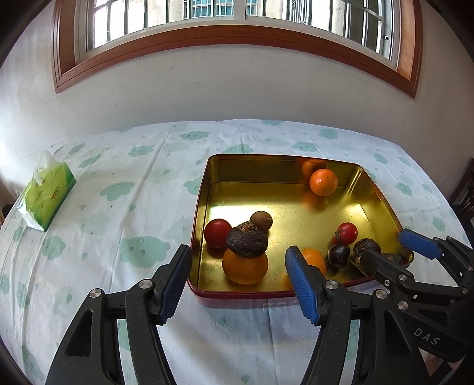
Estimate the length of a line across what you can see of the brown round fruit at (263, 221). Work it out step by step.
Real size ~ 2.4 cm
Edge pixels: (255, 212), (269, 228)
Size in pixels = sqrt((269 - 255)**2 + (228 - 212)**2) = 21 px
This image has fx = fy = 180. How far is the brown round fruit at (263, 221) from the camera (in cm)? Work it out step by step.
Depth = focal length * real size / size in pixels = 180 * 2.4 / 21 = 20.6 cm
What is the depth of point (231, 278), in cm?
15.2
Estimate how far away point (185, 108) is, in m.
0.526
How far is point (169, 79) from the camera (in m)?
0.452
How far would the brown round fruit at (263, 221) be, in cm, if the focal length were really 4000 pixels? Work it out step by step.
Depth = focal length * real size / size in pixels = 4000 * 2.4 / 21 = 457.1 cm
